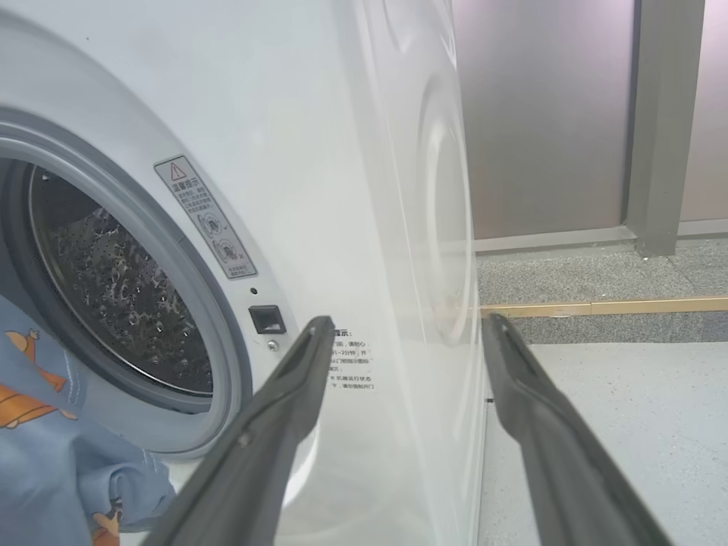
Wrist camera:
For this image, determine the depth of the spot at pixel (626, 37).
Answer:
Approximately 816 millimetres
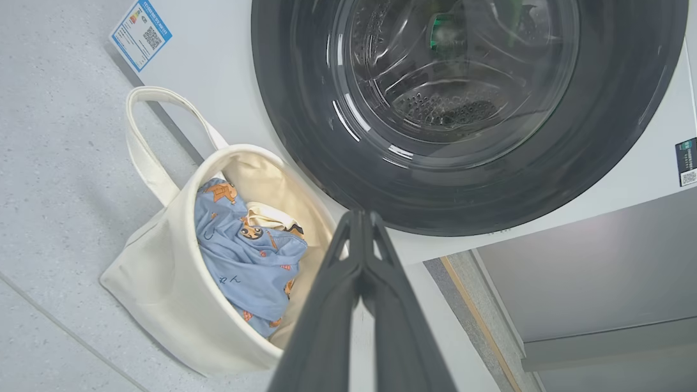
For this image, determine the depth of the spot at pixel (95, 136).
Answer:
Approximately 475 millimetres
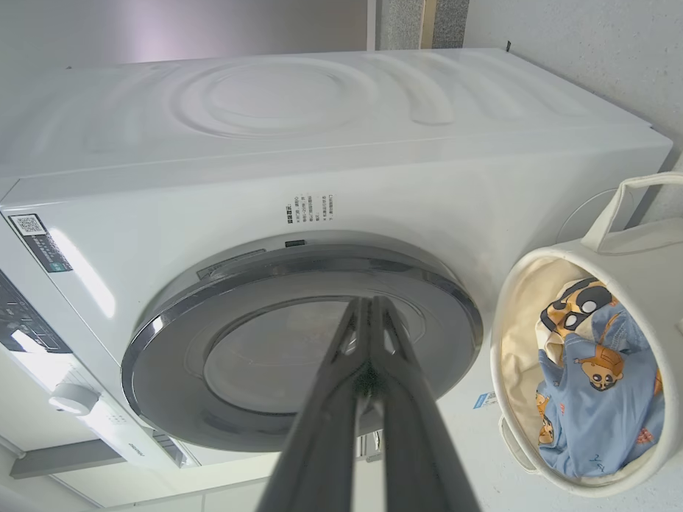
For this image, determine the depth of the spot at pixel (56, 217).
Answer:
Approximately 334 millimetres
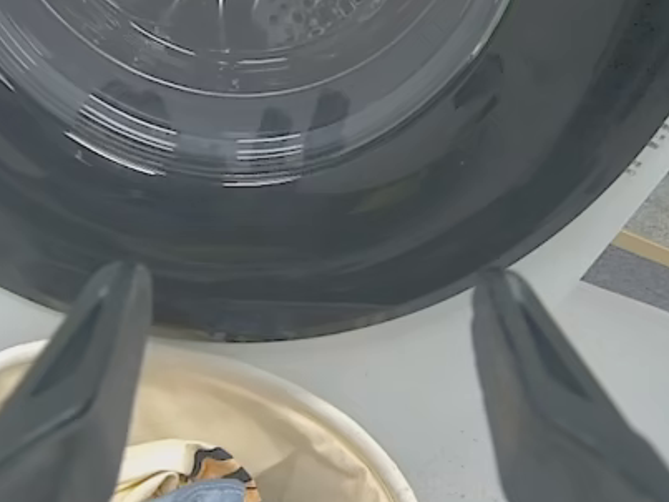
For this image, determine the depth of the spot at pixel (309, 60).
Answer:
Approximately 455 millimetres
